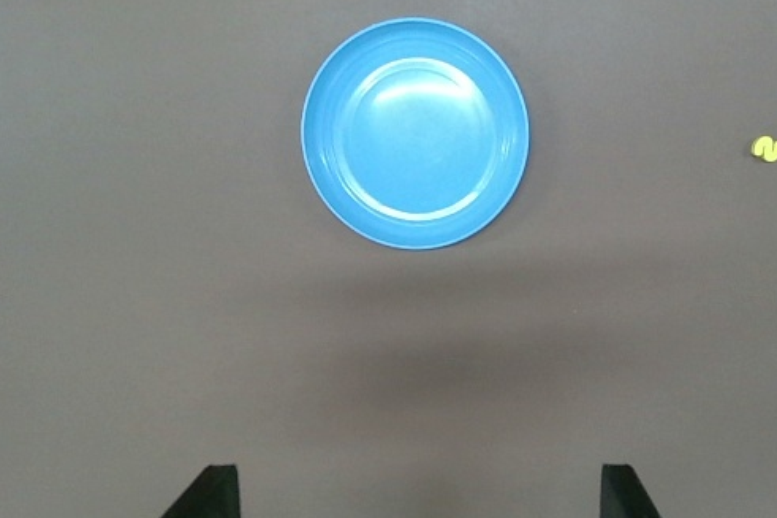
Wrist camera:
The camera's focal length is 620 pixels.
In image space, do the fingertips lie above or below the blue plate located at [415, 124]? The fingertips appear below the blue plate located at [415, 124] in the frame.
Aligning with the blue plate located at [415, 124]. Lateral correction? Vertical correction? Roughly 0.031m to the left and 0.136m up.
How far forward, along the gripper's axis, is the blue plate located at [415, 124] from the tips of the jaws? Close to 0.393m.
